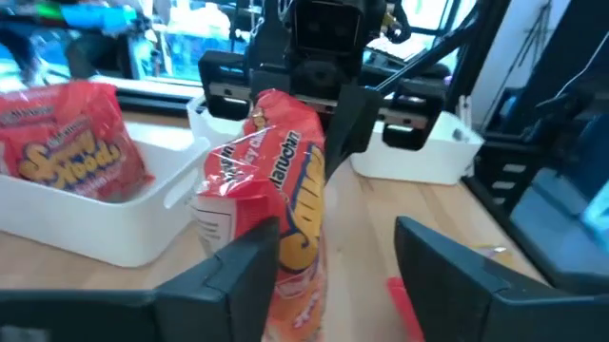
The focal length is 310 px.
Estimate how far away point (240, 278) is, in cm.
6.4
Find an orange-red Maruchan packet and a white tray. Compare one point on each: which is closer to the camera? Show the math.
Orange-red Maruchan packet: at (263, 170), depth ≈ 12.5 cm
White tray: at (121, 233), depth ≈ 26.0 cm
Compare the depths: 12.5 < 26.0
Closer to the camera: orange-red Maruchan packet
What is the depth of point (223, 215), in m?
0.113
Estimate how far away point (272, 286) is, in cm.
9.3
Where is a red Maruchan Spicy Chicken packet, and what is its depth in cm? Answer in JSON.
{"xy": [68, 150], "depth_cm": 28.3}
